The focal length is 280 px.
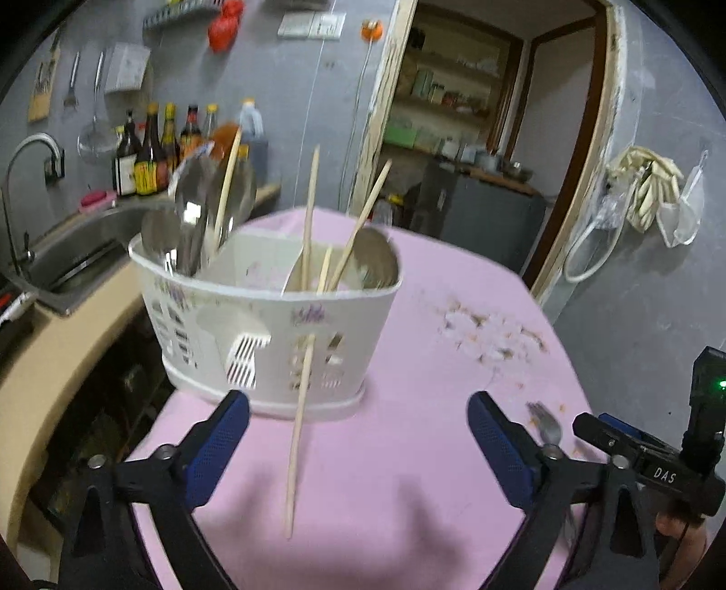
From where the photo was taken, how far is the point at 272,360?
16.6cm

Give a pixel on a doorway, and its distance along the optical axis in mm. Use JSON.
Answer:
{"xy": [477, 135], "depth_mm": 1621}

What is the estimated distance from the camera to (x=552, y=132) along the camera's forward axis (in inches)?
36.92

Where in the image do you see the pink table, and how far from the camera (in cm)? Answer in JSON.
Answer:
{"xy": [408, 476], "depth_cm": 18.8}

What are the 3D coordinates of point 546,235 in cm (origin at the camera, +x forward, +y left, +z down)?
(82.9, -69.4, -29.7)

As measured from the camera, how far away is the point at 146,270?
0.437ft

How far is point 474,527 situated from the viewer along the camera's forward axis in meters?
0.153

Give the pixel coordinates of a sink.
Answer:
(76, 253)

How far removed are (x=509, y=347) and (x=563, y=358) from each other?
115mm

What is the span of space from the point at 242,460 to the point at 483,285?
456mm

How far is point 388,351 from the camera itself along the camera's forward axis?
0.297 m

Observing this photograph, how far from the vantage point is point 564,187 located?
71.8 cm

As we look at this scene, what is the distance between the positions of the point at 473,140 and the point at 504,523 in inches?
87.40

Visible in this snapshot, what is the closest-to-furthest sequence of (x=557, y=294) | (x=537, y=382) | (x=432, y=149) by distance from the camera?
(x=537, y=382)
(x=557, y=294)
(x=432, y=149)

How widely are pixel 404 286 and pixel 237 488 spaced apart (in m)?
0.341

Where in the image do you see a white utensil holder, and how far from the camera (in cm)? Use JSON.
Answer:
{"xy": [268, 327], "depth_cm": 14.8}

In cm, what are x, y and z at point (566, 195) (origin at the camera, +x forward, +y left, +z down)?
(70.9, -72.9, -42.4)

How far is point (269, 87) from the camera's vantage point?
1.757ft

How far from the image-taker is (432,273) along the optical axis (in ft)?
1.493

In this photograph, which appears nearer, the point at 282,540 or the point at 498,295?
the point at 282,540

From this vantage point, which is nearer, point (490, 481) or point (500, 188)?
point (490, 481)
